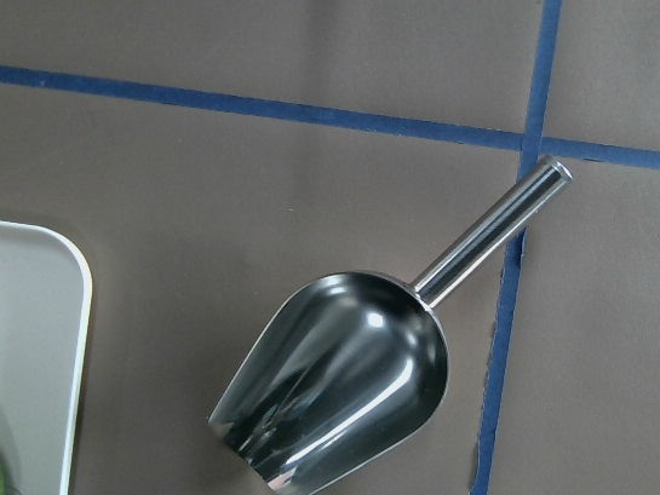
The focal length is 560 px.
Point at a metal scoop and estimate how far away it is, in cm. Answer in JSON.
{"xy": [343, 374], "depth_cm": 30.3}
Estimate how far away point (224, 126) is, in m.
0.33
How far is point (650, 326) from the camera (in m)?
0.33
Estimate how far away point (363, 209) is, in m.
0.33
